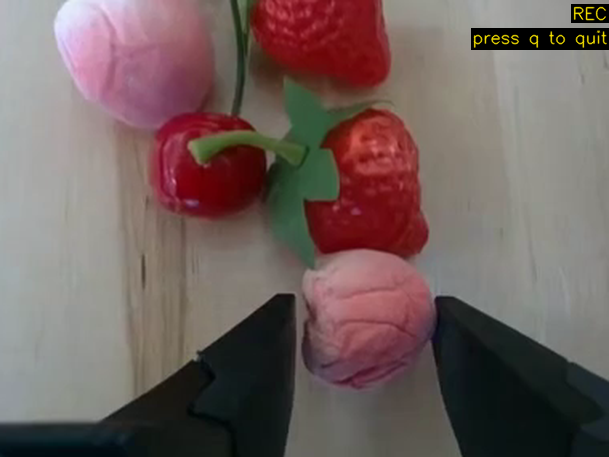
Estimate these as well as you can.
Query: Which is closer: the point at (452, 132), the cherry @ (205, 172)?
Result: the cherry @ (205, 172)
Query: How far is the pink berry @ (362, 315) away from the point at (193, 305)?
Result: approx. 1.7 inches
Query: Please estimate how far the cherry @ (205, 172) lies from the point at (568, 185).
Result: approx. 3.5 inches
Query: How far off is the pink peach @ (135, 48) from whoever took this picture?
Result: approx. 4.2 inches
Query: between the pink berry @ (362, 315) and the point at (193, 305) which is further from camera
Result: the point at (193, 305)
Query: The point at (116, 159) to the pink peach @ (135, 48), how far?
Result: approx. 1.2 inches
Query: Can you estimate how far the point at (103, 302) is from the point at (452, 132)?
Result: approx. 3.7 inches
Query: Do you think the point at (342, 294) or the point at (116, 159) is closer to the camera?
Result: the point at (342, 294)
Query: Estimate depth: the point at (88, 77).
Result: approx. 4.1 inches
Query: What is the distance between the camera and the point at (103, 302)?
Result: approx. 4.6 inches
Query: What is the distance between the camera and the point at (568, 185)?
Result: approx. 5.0 inches
